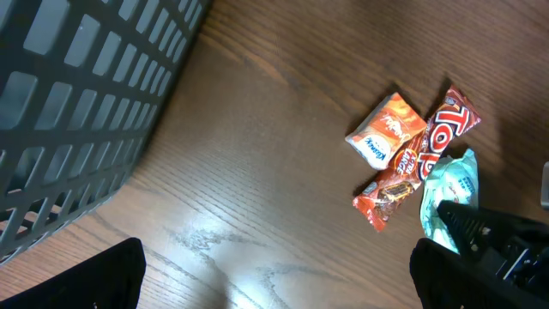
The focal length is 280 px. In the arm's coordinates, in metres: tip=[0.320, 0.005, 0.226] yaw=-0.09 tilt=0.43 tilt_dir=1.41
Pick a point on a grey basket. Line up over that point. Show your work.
Grey basket: at (94, 51)
Going straight down, the gripper lands at: (268, 177)
Gap right in the picture: about -0.097 m
Gap up in the picture: about 0.088 m
Picture right, in the arm's axes = (cos(yaw), sin(yaw)) = (cos(-0.09), sin(-0.09)) = (0.996, -0.090)
Picture up, in the arm's axes = (-sin(yaw), cos(yaw)) = (0.090, 0.996)
Move = gap right * picture right + gap up * picture up = -0.097 * (0.996, -0.090) + 0.088 * (0.090, 0.996) = (-0.089, 0.096) m
Goal = tip + move = (0.320, 0.005) + (-0.089, 0.096) = (0.231, 0.101) m
Distance to move = sqrt((-0.089)^2 + 0.096^2) = 0.131 m
Lined up to begin with (within 0.02 m)? 0.131 >= 0.02, so no
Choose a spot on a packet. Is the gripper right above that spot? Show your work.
Packet: at (393, 124)
Going straight down, the gripper lands at: (268, 177)
Gap right in the picture: about 0.133 m
Gap up in the picture: about 0.062 m
Picture right, in the arm's axes = (cos(yaw), sin(yaw)) = (cos(-0.09), sin(-0.09)) = (0.996, -0.090)
Picture up, in the arm's axes = (-sin(yaw), cos(yaw)) = (0.090, 0.996)
Move = gap right * picture right + gap up * picture up = 0.133 * (0.996, -0.090) + 0.062 * (0.090, 0.996) = (0.138, 0.050) m
Goal = tip + move = (0.320, 0.005) + (0.138, 0.050) = (0.458, 0.055) m
Distance to move = sqrt(0.138^2 + 0.050^2) = 0.147 m
Lined up (within 0.02 m)? 0.147 >= 0.02, so no
